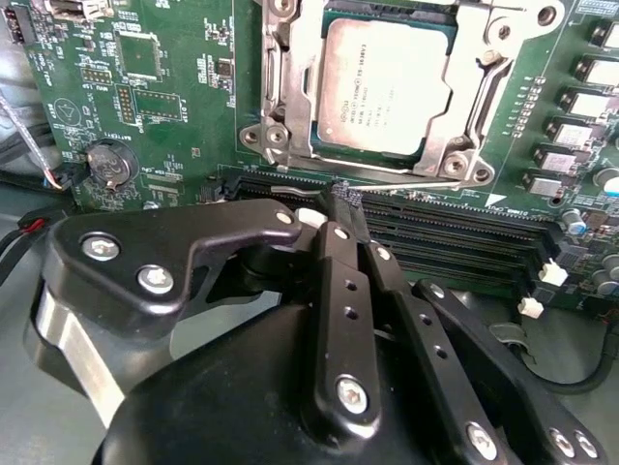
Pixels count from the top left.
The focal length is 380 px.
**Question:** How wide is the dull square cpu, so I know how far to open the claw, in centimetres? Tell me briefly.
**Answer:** Around 4.3 cm, I'd say.

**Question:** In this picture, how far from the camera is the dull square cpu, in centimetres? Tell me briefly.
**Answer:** 13.0 cm or so.

